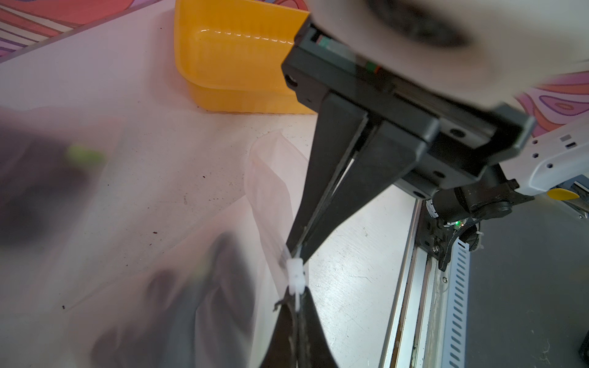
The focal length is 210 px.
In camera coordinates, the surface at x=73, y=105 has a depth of 31.5cm.
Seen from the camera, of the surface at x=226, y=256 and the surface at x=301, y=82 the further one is the surface at x=226, y=256.
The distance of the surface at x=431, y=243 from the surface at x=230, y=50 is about 55.3cm.
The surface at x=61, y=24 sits 37.5cm from the camera.
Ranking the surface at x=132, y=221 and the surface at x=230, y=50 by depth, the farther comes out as the surface at x=230, y=50.
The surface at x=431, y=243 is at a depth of 38.1cm.
